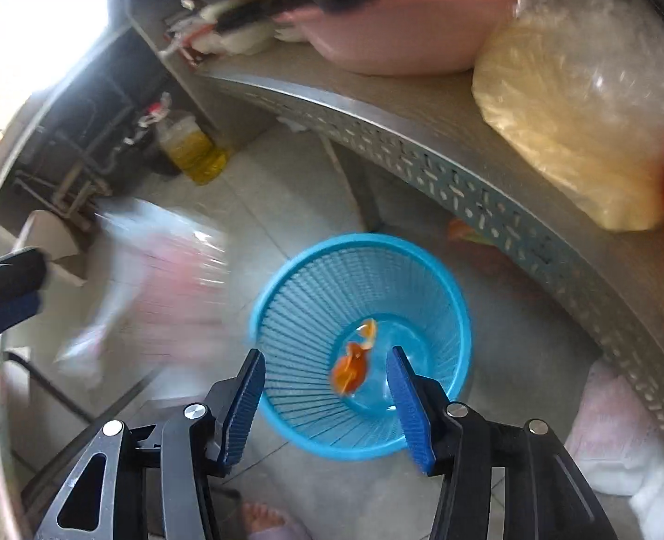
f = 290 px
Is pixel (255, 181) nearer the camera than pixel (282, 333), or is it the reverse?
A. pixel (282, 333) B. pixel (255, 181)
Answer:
A
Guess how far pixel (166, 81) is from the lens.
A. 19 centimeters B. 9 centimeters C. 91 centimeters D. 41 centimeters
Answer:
C
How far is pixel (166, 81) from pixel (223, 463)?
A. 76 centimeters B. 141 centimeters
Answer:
B
